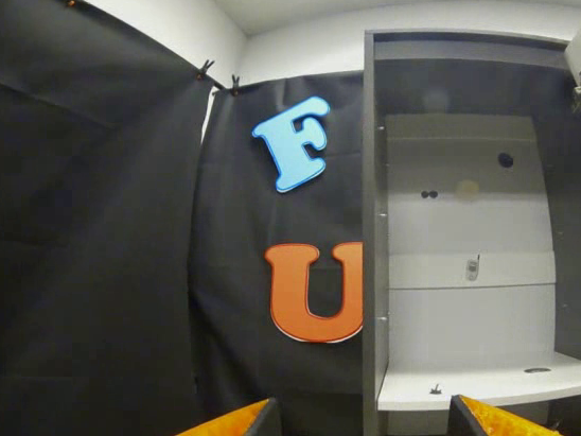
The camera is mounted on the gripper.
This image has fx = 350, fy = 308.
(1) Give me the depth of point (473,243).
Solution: 58.0 centimeters
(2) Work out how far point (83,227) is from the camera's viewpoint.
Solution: 73.1 centimeters
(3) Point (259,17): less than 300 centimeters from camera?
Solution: yep
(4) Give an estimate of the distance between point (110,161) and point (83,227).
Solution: 20.1 centimeters
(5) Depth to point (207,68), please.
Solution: 109.3 centimeters
